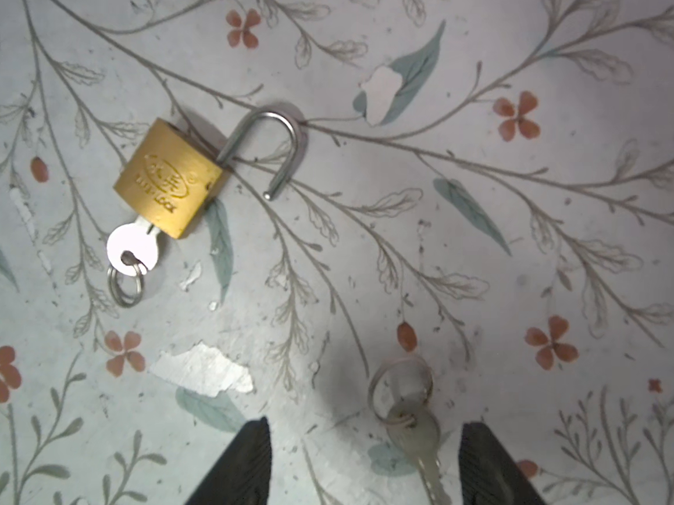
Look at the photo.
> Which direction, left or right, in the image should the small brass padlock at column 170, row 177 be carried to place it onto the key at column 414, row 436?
right
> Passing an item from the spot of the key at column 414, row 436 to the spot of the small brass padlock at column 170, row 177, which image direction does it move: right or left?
left
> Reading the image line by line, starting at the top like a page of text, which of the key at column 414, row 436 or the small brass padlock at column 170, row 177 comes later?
the key
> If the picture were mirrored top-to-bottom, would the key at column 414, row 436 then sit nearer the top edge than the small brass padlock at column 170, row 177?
yes
